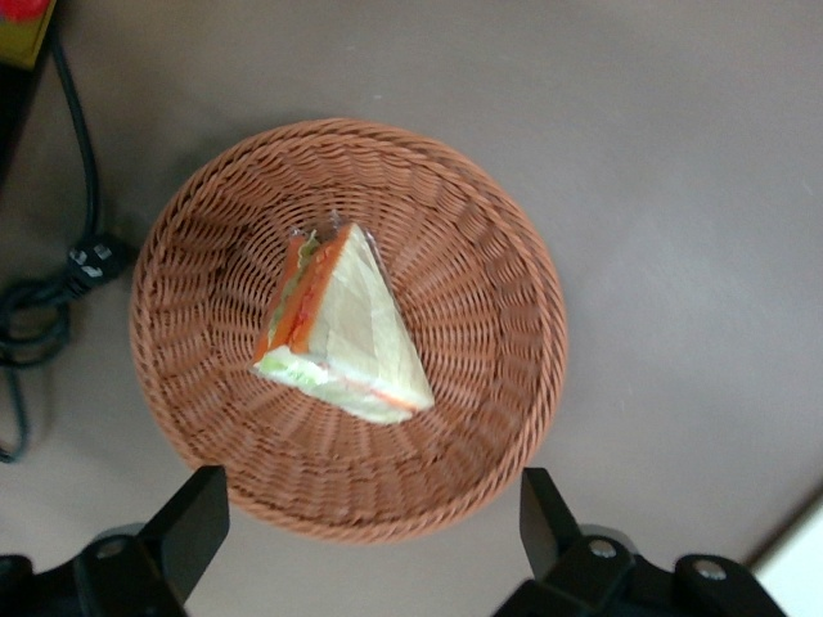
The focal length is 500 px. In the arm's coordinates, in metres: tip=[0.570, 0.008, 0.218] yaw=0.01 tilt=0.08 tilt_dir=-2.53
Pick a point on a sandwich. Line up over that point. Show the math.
Sandwich: at (336, 341)
Going straight down, the gripper lands at: (415, 329)
Error right in the picture ≈ -0.036 m
Error up in the picture ≈ 0.017 m (measured parallel to the ground, though from here the point appears below the landing spot)
Picture right, in the arm's axes = (cos(yaw), sin(yaw)) = (cos(0.01), sin(0.01)) = (1.000, 0.010)
Picture up, in the arm's axes = (-sin(yaw), cos(yaw)) = (-0.010, 1.000)
Move = error right * picture right + error up * picture up = -0.036 * (1.000, 0.010) + 0.017 * (-0.010, 1.000) = (-0.036, 0.017) m
Target = tip + move = (0.570, 0.008) + (-0.036, 0.017) = (0.534, 0.025) m
Distance to move = sqrt((-0.036)^2 + 0.017^2) = 0.040 m
Already lined up (within 0.02 m)? 0.040 >= 0.02, so no
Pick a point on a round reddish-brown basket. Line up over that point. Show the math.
Round reddish-brown basket: at (318, 472)
Going straight down, the gripper lands at: (415, 329)
Error right in the picture ≈ -0.078 m
Error up in the picture ≈ -0.118 m
Picture right, in the arm's axes = (cos(yaw), sin(yaw)) = (cos(0.01), sin(0.01)) = (1.000, 0.010)
Picture up, in the arm's axes = (-sin(yaw), cos(yaw)) = (-0.010, 1.000)
Move = error right * picture right + error up * picture up = -0.078 * (1.000, 0.010) + (-0.118) * (-0.010, 1.000) = (-0.077, -0.119) m
Target = tip + move = (0.570, 0.008) + (-0.077, -0.119) = (0.493, -0.111) m
Distance to move = sqrt((-0.077)^2 + (-0.119)^2) = 0.142 m
Already lined up (within 0.02 m)? 0.142 >= 0.02, so no
